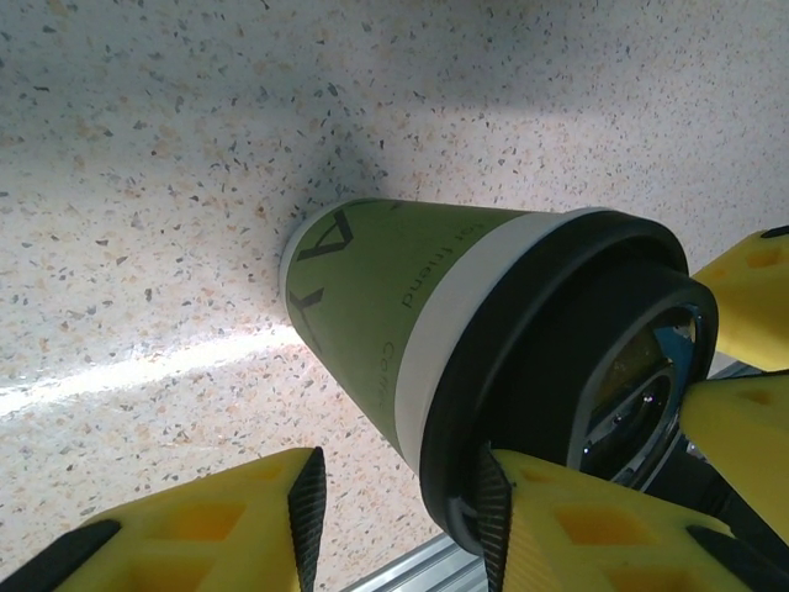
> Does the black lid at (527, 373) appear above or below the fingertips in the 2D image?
above
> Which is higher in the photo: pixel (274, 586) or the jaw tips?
the jaw tips
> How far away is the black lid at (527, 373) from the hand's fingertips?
0.031 meters
